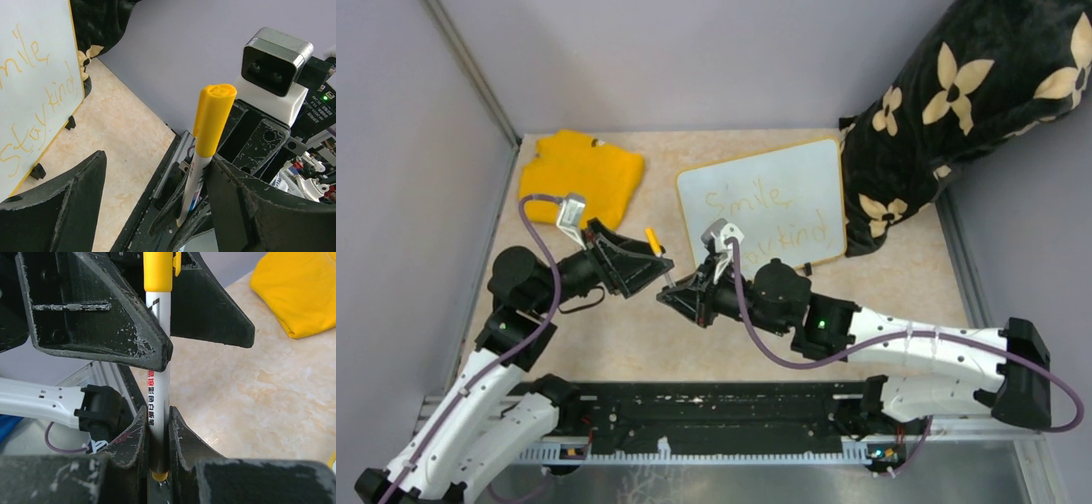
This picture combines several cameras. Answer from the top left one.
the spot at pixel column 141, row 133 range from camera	28.1 inches
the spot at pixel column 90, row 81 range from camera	26.6 inches
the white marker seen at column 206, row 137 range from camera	4.1 inches
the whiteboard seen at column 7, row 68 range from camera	12.1 inches
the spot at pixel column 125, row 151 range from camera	24.3 inches
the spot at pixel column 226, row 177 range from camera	4.0 inches
